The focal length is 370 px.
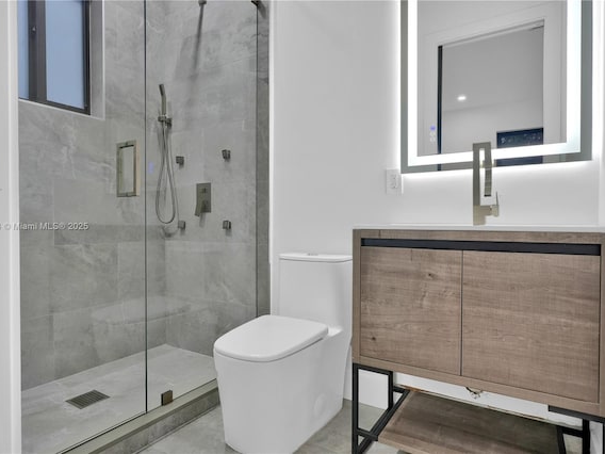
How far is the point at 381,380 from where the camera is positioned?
1861mm

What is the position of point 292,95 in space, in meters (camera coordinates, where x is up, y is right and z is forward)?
(0.75, -0.06, 2.12)

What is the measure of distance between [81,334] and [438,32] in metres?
2.27

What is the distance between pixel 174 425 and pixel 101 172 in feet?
4.14

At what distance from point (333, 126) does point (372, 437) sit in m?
1.44

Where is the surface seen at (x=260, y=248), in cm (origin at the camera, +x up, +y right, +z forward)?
(-13, -25, 221)

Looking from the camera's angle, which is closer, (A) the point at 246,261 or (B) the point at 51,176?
(B) the point at 51,176

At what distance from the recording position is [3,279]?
4.04ft

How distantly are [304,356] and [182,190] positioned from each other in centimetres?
116

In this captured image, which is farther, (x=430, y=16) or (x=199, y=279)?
(x=199, y=279)

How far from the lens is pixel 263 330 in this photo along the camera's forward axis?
5.22 ft

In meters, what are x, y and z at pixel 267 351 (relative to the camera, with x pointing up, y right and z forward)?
(-0.45, -0.13, 1.36)

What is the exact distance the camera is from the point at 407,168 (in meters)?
1.79

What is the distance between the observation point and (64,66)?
1.82 meters

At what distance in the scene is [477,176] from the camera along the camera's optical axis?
1.42m

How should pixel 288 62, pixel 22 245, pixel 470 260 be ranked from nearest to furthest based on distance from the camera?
1. pixel 470 260
2. pixel 22 245
3. pixel 288 62

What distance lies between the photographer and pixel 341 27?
1.95 m

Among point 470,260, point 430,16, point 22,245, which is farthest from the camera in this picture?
point 430,16

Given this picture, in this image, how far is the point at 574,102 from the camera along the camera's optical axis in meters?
1.50

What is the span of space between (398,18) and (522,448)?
1857 mm

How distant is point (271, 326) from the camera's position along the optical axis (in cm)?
165

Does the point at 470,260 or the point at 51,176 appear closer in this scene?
the point at 470,260

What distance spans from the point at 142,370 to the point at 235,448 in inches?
25.2
